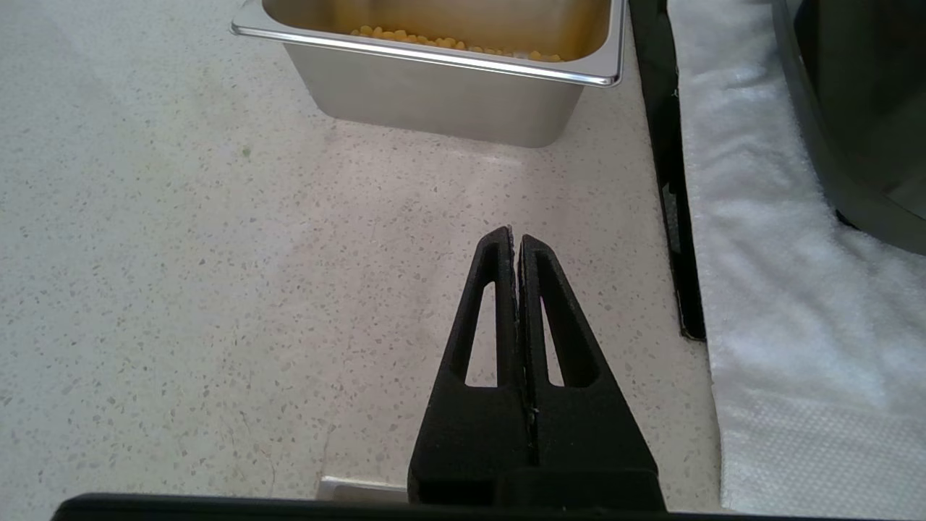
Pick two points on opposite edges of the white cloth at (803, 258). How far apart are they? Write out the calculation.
Physical size ≈ 12.4 cm
Opposite edges: (698, 270), (895, 248)
Size in pixels = √((895 − 698)² + (270 − 248)²) = 198 px
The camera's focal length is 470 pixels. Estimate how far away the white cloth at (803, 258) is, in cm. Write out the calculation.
Distance from the camera = focal length × physical size / size in pixels = 470 × 12.4 / 198 = 29.4 cm
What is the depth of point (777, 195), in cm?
29.8
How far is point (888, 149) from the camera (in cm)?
26.3
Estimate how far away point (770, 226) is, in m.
0.283
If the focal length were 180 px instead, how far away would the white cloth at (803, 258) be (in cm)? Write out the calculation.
Distance from the camera = focal length × physical size / size in pixels = 180 × 12.4 / 198 = 11.3 cm
